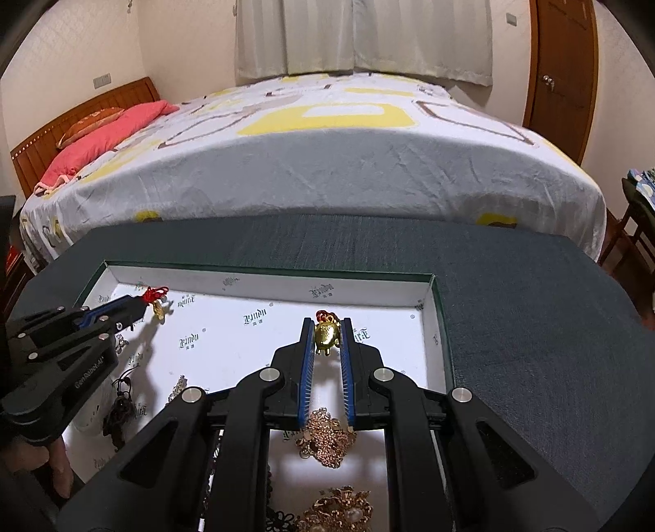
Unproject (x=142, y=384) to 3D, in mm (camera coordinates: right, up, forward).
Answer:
(-147, -96, 143)

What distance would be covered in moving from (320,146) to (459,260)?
0.208 meters

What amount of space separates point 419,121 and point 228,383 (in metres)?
0.382

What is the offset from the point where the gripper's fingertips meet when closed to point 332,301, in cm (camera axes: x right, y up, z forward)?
(0.3, 0.8, 5.7)

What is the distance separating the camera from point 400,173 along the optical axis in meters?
0.285

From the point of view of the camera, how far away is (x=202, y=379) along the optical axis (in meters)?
0.150

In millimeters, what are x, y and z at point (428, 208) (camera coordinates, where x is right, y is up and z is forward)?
(129, 71, 300)

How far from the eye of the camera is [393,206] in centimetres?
30.5

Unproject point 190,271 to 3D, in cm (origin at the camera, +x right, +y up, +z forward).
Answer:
(-11.4, -0.7, 18.9)

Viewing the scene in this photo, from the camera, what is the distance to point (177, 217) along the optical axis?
360mm

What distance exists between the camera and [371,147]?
0.910 ft

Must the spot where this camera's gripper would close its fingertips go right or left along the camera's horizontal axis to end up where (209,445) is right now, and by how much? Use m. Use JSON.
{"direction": "left", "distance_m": 0.035}

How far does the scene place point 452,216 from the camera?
11.86 inches

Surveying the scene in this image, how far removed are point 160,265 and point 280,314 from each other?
4.82 inches

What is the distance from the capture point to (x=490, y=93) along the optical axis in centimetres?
115.4

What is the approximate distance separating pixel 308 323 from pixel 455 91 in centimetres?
180.2

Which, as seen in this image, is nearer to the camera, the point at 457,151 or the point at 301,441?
the point at 301,441

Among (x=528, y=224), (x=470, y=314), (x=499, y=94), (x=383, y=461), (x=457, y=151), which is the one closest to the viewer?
(x=383, y=461)

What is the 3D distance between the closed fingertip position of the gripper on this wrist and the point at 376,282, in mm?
56

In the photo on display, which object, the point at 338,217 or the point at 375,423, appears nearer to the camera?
the point at 375,423

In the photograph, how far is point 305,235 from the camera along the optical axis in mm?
283

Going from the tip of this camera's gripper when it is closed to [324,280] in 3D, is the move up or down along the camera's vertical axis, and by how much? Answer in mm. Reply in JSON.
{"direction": "up", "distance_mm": 25}

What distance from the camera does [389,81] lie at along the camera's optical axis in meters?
0.904

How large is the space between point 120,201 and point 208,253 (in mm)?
321

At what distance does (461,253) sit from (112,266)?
0.385 metres

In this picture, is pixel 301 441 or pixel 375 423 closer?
pixel 375 423

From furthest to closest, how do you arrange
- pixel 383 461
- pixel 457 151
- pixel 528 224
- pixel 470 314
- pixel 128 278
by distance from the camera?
pixel 528 224 > pixel 457 151 > pixel 128 278 > pixel 470 314 > pixel 383 461
